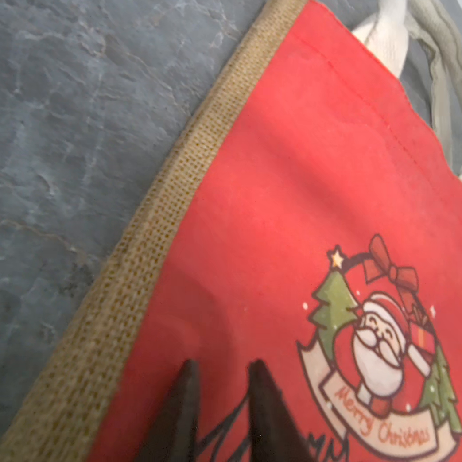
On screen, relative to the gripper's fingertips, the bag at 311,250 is higher.
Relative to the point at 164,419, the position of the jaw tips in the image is higher.
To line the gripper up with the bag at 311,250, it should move 4.0 centimetres right and 0.6 centimetres up.
